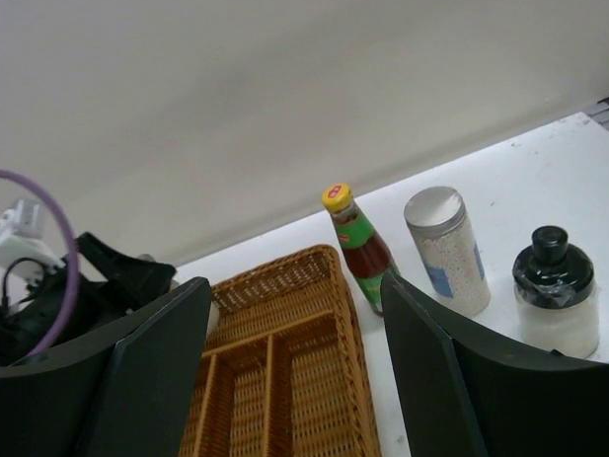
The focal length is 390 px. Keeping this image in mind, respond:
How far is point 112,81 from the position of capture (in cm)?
61.0

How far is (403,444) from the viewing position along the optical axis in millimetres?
372

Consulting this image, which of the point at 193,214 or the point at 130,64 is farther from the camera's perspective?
the point at 193,214

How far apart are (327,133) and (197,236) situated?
354 millimetres

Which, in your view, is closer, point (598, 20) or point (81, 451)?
point (81, 451)

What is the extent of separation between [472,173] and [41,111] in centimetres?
71.0

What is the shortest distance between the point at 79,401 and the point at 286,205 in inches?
27.61

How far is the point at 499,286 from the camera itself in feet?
1.468

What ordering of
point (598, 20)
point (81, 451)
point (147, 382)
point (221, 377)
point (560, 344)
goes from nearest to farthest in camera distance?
point (81, 451) < point (147, 382) < point (560, 344) < point (221, 377) < point (598, 20)

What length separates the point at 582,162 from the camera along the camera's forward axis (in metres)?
0.524

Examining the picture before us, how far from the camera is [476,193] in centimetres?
57.5

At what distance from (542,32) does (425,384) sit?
642 millimetres

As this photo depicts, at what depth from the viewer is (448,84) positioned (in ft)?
1.983

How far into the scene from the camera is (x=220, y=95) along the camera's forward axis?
622 mm

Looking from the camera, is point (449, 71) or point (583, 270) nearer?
point (583, 270)

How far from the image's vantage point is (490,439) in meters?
0.063

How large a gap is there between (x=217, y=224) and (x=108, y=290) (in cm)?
41.8

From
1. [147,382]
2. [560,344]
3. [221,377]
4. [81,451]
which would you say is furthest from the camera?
[221,377]

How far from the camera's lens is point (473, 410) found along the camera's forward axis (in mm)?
67

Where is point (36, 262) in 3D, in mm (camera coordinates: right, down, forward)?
(-255, 32, 367)

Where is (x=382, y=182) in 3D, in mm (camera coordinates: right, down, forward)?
(145, -86, 721)

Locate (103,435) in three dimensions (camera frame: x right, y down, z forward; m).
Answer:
(-0.038, 0.039, 0.072)

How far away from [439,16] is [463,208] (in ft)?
1.097
